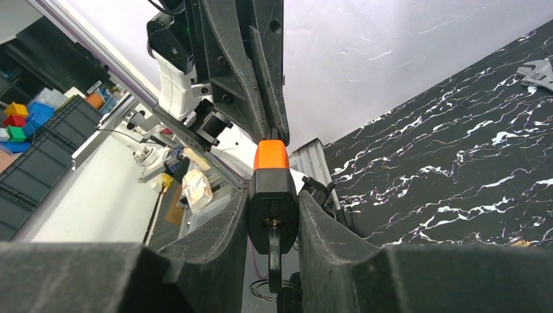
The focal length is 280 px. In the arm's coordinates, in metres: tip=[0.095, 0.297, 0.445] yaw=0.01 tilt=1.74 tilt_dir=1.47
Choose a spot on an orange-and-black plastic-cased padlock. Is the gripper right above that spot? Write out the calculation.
Orange-and-black plastic-cased padlock: at (273, 210)
Where the gripper would land: below the image
Gap right in the image ≈ 0.013 m
Gap up in the image ≈ -0.025 m, after correcting for the viewing angle (in raw pixels, the point is above the landing spot)
Image right, in the arm's axes = (cos(yaw), sin(yaw)) = (cos(0.01), sin(0.01)) = (1.000, 0.010)
Image up, in the arm's axes = (-sin(yaw), cos(yaw)) = (-0.010, 1.000)
Move = gap right × image right + gap up × image up = 0.013 × (1.000, 0.010) + (-0.025) × (-0.010, 1.000) = (0.013, -0.025) m
Goal = tip + move = (0.095, 0.297) + (0.013, -0.025) = (0.108, 0.272) m
Length of the move = √(0.013² + (-0.025)²) = 0.028 m
Lined up (within 0.02 m)? 0.028 ≥ 0.02, so no
